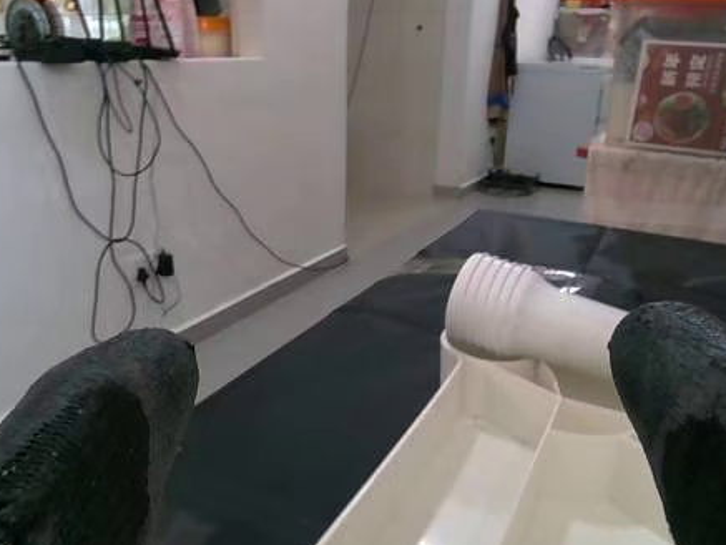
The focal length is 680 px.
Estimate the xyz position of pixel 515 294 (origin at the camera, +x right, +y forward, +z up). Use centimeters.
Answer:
(6.7, 29.7, -1.0)

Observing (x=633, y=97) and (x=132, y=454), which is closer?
(x=132, y=454)

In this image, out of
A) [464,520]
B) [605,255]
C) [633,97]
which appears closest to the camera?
[464,520]

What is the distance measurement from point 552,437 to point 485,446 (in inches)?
1.10

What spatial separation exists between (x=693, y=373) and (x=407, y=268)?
0.483 m

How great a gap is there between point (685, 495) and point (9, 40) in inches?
58.78

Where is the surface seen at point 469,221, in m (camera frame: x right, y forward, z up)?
(0.113, 0.721, 0.054)

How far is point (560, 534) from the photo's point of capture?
0.843ft

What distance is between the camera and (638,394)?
9.2cm

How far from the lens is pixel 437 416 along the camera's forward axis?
0.288 m

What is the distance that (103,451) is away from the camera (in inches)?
2.79

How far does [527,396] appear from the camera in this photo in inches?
11.50

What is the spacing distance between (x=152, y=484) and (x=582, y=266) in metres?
0.564

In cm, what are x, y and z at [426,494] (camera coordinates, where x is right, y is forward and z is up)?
(2.4, 26.1, -8.5)

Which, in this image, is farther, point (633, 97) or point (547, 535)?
point (633, 97)

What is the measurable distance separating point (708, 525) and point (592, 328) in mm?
215

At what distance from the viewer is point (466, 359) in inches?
11.66

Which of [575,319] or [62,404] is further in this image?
[575,319]

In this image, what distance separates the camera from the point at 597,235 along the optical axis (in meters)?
0.692

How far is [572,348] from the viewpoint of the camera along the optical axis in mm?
283

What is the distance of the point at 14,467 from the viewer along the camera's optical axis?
0.063 metres

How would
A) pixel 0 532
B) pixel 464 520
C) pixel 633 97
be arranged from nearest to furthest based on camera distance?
pixel 0 532, pixel 464 520, pixel 633 97
